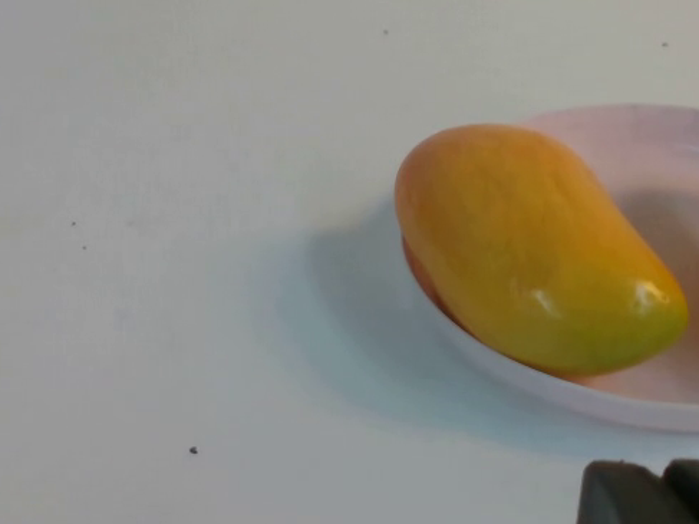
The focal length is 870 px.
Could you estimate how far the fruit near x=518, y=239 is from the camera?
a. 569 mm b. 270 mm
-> b.
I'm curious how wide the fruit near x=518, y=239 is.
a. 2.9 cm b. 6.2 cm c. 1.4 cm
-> b.
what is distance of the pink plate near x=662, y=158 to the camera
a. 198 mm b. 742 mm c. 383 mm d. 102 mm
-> c.
